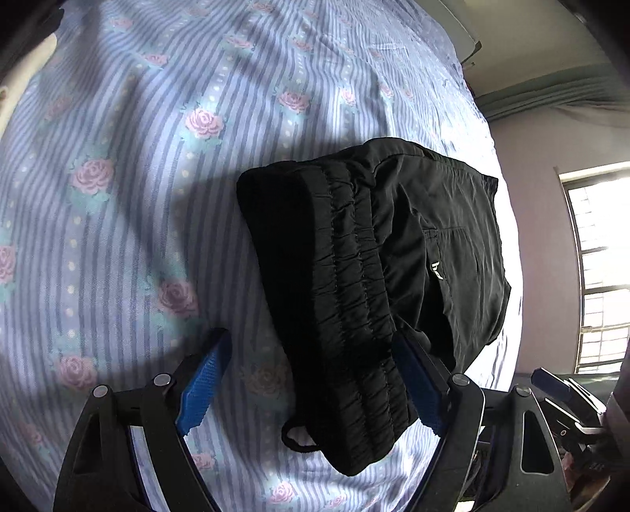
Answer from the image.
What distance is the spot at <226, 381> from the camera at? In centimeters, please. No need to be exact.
10 centimeters
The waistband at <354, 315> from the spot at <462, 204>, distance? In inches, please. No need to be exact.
9 inches
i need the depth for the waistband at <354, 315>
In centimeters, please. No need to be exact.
10 centimeters
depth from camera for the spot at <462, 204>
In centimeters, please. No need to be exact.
24 centimeters
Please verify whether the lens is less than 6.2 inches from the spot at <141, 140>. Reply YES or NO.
YES
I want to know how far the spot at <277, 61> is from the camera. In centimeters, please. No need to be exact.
13 centimeters
